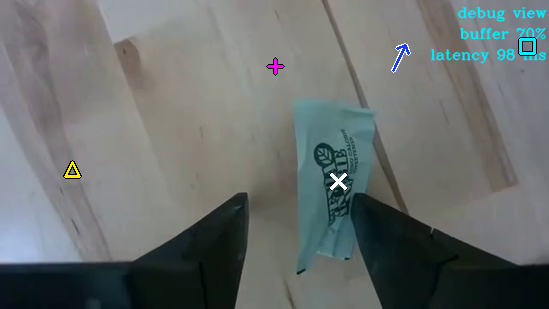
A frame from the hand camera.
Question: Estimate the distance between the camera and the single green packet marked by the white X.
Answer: 10.3 cm

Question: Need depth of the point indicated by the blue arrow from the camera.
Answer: 10.6 cm

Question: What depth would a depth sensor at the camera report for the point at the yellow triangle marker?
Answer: 11.5 cm

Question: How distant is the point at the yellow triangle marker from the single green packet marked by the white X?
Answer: 10.9 cm

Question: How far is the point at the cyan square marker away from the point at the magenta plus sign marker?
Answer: 9.5 cm

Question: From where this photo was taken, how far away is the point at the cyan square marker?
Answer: 10.4 cm

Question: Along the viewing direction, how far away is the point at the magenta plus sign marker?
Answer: 10.9 cm

